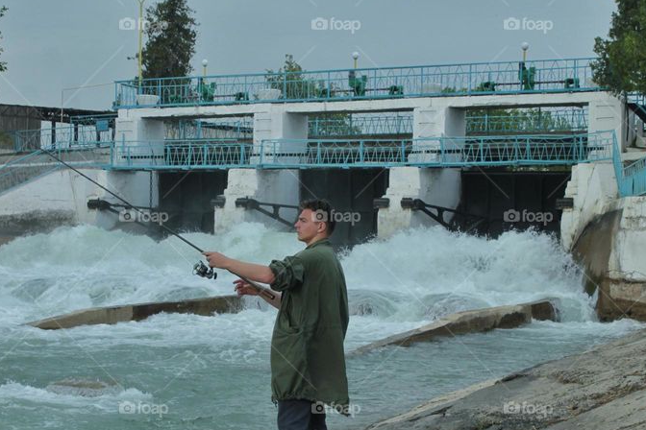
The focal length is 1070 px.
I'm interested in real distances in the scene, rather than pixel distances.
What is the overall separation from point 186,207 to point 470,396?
2825 cm

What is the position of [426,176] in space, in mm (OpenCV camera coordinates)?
(2868, -1079, 29810)

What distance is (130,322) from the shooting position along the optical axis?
19881 millimetres

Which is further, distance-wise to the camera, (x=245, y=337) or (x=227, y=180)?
(x=227, y=180)

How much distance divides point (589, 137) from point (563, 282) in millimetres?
6253

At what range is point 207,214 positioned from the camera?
122 ft

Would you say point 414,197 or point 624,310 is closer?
point 624,310

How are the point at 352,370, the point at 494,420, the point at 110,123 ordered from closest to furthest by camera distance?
the point at 494,420 → the point at 352,370 → the point at 110,123

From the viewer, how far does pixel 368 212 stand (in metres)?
34.0

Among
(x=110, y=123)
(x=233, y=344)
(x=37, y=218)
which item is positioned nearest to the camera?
(x=233, y=344)

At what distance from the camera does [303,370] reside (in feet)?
19.6

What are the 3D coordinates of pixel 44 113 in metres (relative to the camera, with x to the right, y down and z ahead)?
(-13.13, -4.78, 50.63)

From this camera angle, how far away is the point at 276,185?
109 ft

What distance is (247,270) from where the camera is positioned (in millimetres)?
5766

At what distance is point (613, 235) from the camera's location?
818 inches

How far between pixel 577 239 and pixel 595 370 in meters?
14.7

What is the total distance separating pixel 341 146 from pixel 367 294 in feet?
57.8

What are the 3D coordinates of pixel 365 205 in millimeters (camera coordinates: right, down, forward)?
(1365, -290, 34240)

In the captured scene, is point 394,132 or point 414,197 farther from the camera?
point 394,132

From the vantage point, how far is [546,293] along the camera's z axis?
22.9 m

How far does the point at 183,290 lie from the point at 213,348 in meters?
6.89

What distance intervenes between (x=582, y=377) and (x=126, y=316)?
1156 centimetres

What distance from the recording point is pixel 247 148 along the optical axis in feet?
125
